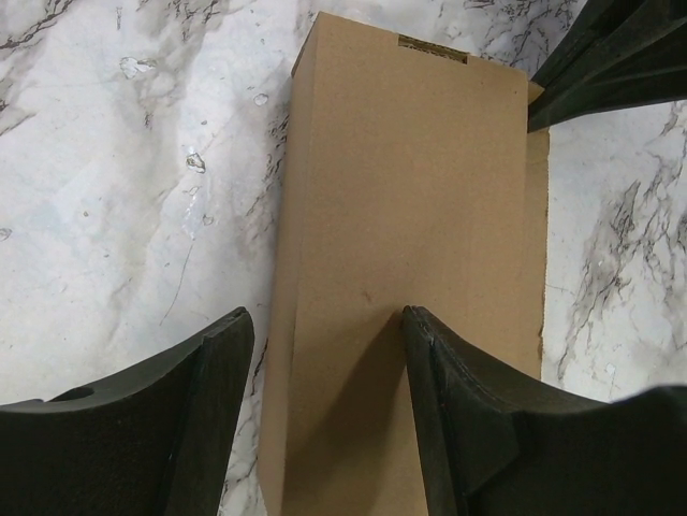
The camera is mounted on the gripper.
How long is a straight line from the fingertips to the plain brown cardboard box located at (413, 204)? -> about 5 cm
